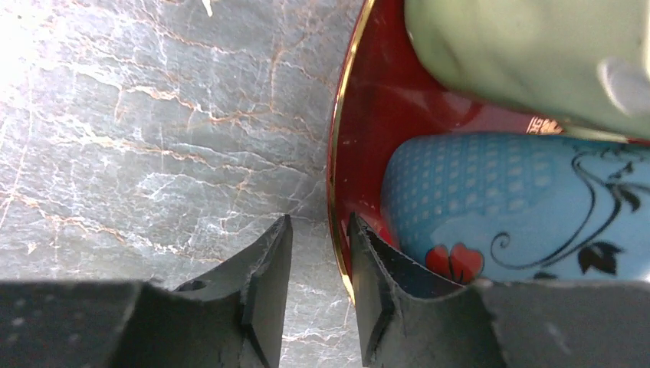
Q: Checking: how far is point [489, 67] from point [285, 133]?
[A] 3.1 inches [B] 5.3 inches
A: A
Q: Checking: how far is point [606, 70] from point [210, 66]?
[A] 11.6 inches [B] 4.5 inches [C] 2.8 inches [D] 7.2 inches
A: B
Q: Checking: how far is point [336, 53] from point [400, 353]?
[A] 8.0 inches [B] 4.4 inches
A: B
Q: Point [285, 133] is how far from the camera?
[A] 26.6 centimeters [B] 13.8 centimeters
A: B
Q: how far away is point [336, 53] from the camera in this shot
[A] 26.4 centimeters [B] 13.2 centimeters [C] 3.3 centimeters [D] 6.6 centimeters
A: B
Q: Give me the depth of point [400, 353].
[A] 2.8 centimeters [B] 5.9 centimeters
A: B
